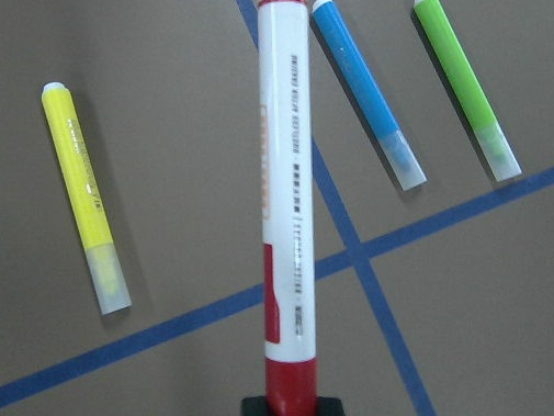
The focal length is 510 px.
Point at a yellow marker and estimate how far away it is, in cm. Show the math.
Position in the image: (87, 206)
Edges: (52, 82), (117, 310)
Apparent size = √((117 - 52)² + (310 - 82)²) = 237 px
Actual size ≈ 14.2 cm
Depth = focal length · actual size / apparent size = 510 · 14.2 / 237 = 30.6 cm
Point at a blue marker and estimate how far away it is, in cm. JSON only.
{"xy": [326, 14], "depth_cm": 34.3}
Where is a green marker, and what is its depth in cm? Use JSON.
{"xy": [479, 114], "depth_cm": 33.9}
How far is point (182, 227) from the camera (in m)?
0.305
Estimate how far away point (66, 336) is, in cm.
28.2
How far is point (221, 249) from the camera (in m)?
0.305
